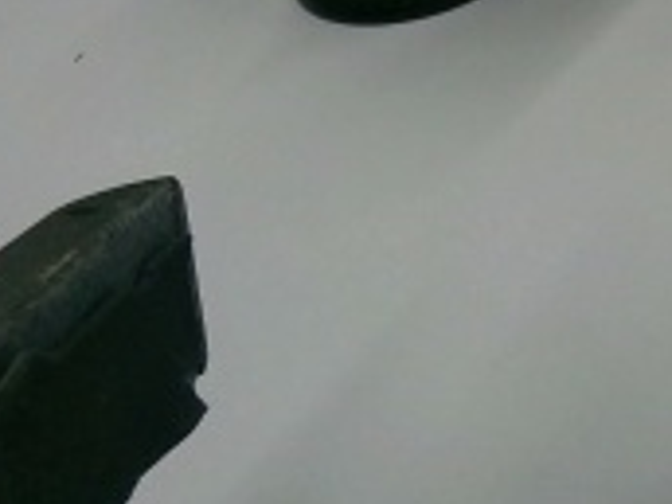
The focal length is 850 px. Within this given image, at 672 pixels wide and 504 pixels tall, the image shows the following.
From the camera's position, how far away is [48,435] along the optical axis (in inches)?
3.04

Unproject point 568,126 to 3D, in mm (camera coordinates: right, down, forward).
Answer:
(59, -32, 209)

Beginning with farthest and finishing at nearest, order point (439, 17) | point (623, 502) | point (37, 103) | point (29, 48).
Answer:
point (29, 48) > point (37, 103) > point (439, 17) > point (623, 502)

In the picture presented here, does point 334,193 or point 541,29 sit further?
point 541,29

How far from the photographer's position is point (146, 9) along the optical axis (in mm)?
321

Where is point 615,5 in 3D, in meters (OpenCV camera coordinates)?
(0.082, -0.073, 0.241)

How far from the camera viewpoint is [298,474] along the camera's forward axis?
162 millimetres

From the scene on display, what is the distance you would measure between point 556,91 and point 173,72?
0.126 metres

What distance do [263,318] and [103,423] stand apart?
111mm

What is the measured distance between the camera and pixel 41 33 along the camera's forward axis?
332 mm

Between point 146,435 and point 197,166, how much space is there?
0.159 meters

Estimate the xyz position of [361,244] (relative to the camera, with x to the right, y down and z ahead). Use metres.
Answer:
(0.007, -0.002, 0.202)

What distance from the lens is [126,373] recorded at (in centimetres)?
8.7

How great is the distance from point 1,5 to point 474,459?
0.939 ft

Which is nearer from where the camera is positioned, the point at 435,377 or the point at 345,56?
the point at 435,377

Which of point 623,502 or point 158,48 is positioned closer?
point 623,502

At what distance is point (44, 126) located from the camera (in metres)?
0.282

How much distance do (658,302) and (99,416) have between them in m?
0.116

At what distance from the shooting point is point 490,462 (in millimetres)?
150

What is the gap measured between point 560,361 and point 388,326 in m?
0.038

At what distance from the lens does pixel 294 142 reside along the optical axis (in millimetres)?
238

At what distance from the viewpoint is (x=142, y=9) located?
322mm

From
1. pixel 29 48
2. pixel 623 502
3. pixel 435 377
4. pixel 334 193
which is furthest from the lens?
pixel 29 48
